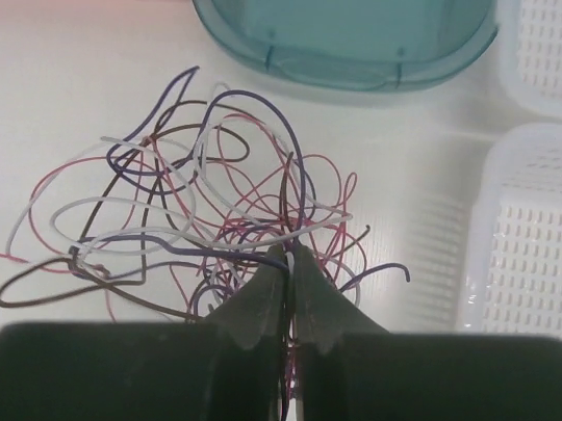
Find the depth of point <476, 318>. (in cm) 27.7 centimeters
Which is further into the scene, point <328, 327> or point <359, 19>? Point <359, 19>
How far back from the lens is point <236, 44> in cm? 31.8 centimeters
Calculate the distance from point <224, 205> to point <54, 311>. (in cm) 19.4 centimeters
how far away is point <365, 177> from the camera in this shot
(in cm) 39.1 centimeters
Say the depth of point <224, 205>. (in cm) 38.7 centimeters
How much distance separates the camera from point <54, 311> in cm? 39.2 centimeters
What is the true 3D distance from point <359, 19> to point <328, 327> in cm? 39.4 centimeters
